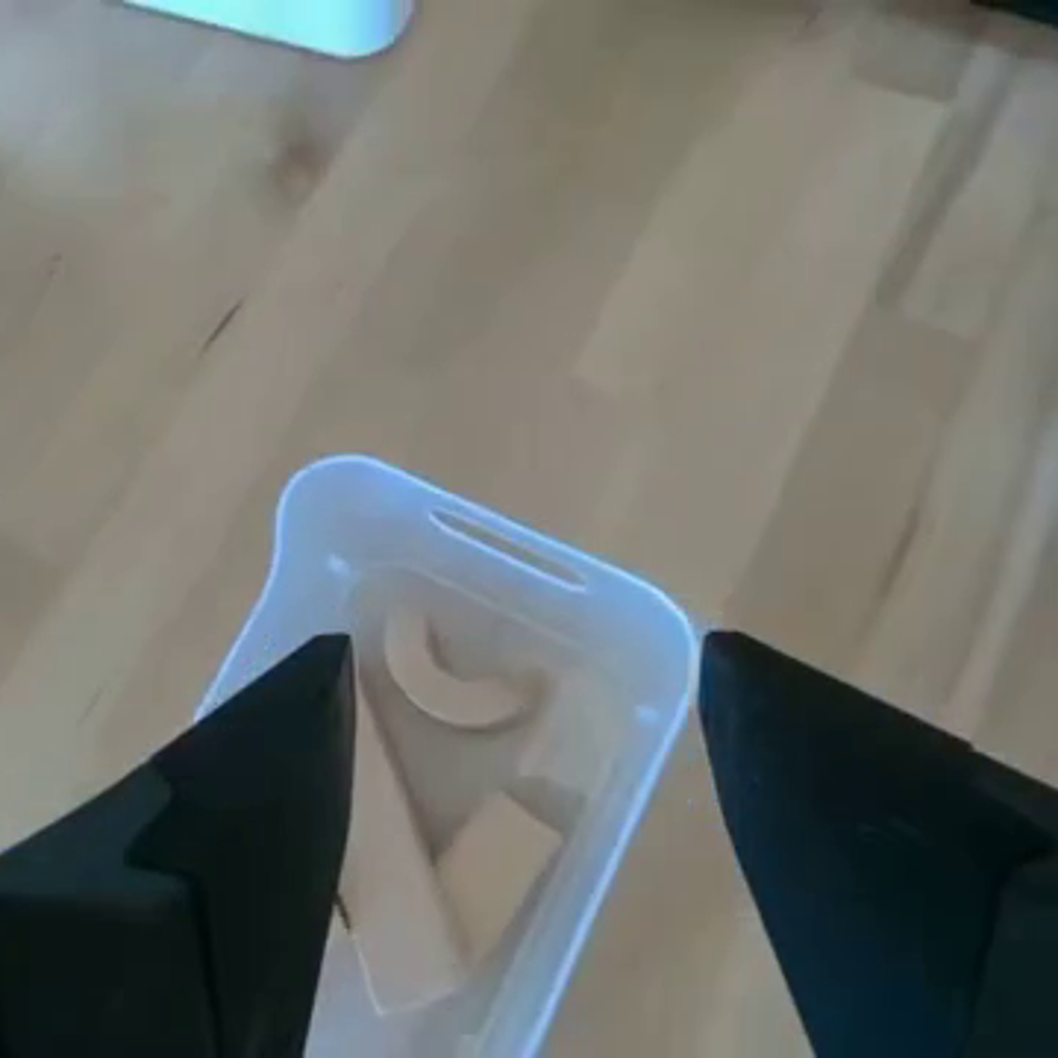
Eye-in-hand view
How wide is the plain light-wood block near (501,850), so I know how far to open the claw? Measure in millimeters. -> 42 mm.
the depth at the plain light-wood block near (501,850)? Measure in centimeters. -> 32.3 cm.
